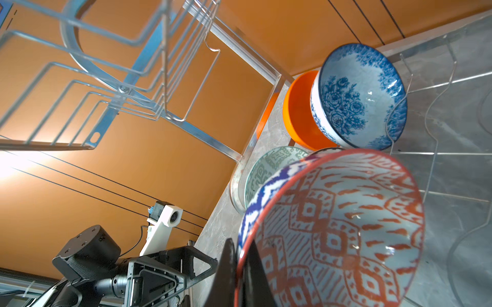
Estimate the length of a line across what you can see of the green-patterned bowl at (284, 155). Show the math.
Real span ≈ 8.7 cm
Opposite edges: (244, 190), (294, 147)
Span in the image = √((294 − 244)² + (190 − 147)²) = 66 px
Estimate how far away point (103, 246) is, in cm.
28.8
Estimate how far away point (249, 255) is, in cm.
7.8
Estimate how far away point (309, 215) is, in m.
0.13
